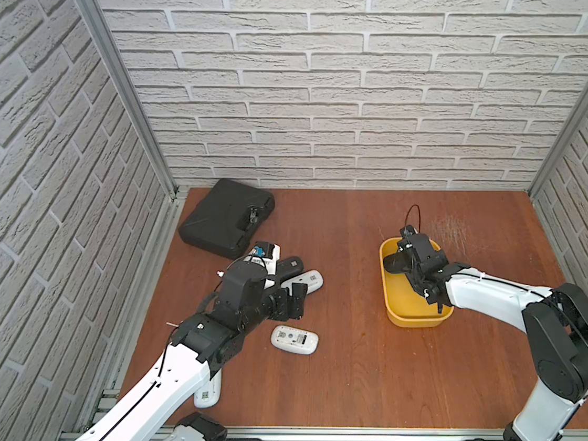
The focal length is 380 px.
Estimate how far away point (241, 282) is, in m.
0.572
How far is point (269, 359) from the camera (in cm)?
88.9
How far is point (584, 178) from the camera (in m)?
1.029
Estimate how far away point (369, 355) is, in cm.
89.6
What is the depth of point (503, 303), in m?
0.567
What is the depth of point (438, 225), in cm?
114.7
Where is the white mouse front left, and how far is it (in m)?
(208, 395), 0.813 m
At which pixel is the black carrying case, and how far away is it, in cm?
(222, 222), 107.0 cm
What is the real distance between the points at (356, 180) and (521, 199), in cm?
53.7
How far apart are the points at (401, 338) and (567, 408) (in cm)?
42.3
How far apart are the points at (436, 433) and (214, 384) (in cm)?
48.8
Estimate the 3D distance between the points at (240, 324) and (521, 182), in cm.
104.7
